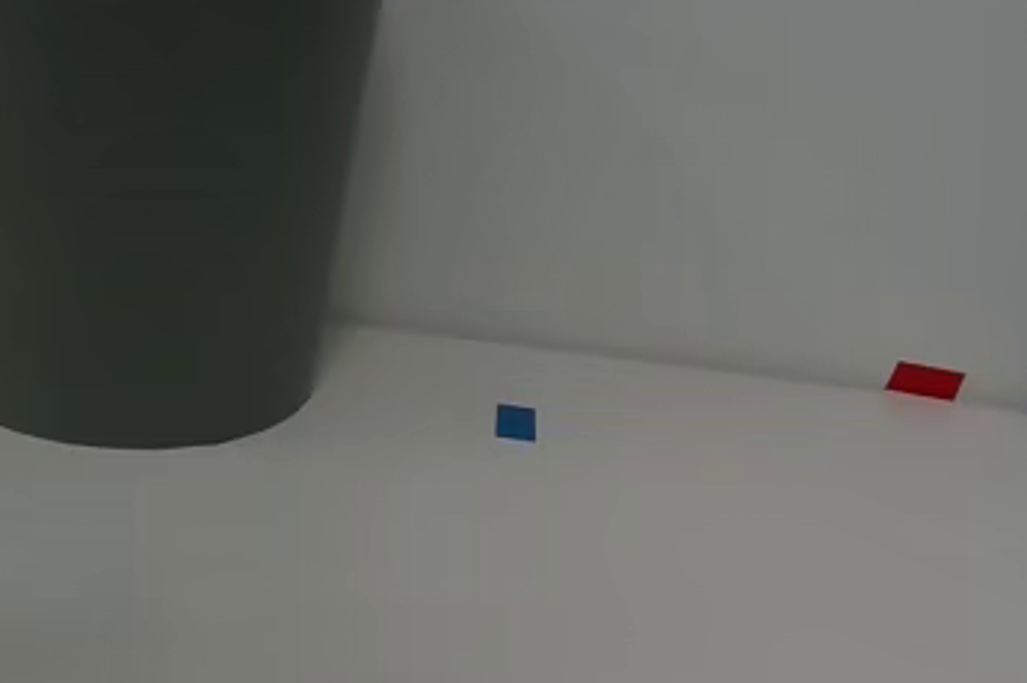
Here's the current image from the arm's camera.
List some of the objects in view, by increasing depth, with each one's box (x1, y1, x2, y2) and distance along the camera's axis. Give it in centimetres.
- blue square: [494, 402, 536, 444], 55.8 cm
- red square: [885, 361, 965, 402], 69.2 cm

